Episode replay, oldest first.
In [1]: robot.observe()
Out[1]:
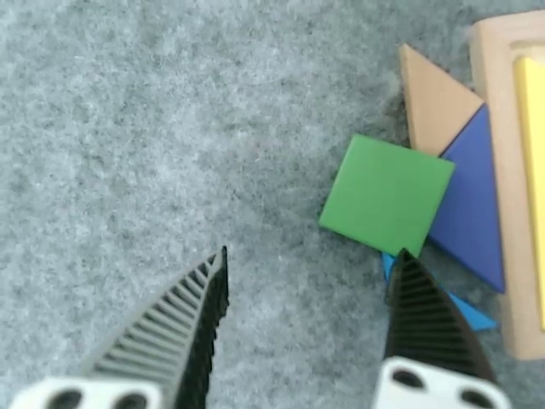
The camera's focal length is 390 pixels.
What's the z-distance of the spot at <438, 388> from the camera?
0.076m
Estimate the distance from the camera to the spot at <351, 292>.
0.145m
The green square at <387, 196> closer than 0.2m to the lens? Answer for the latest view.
yes
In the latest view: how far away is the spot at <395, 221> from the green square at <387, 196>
0.009m
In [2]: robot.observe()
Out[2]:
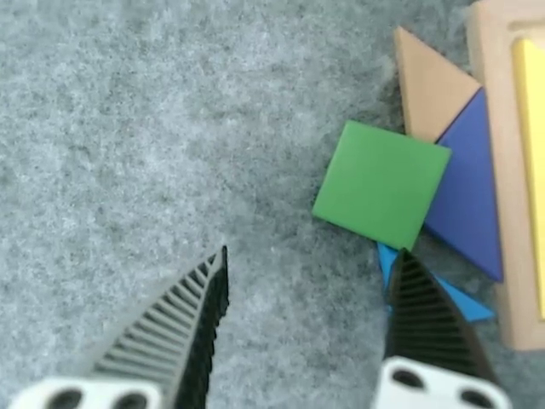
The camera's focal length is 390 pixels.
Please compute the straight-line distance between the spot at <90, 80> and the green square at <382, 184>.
0.113m
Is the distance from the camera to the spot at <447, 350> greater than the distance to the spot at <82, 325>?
no
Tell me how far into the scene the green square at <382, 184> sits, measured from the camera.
0.126m
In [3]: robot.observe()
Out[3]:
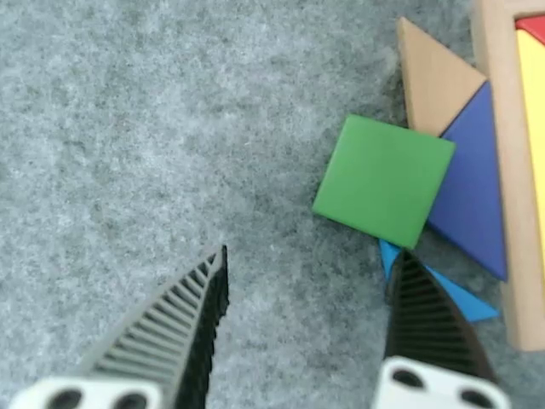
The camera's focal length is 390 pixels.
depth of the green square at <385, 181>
0.123m
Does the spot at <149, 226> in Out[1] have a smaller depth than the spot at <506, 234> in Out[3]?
no
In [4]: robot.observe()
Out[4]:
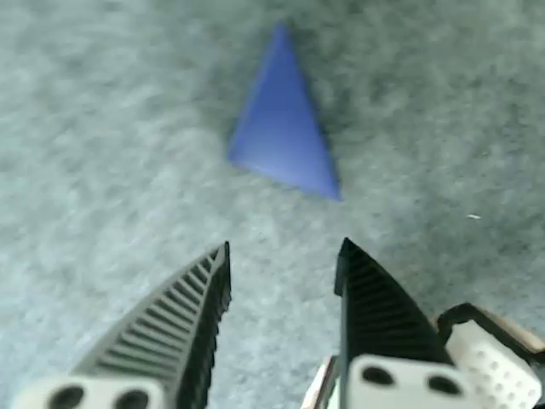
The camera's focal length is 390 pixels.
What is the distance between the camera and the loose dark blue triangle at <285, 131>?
0.137m
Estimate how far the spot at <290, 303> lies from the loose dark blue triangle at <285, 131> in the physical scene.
0.088m
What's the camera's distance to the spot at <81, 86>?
0.126m
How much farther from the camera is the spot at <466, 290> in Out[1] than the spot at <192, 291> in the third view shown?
0.040m
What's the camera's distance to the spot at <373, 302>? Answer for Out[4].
0.097m
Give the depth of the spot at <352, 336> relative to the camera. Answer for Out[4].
0.086m
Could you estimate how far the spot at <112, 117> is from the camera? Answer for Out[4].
0.131m
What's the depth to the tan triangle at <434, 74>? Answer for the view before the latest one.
0.127m
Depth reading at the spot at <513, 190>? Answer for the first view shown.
0.132m
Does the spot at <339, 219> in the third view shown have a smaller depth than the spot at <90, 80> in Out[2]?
yes
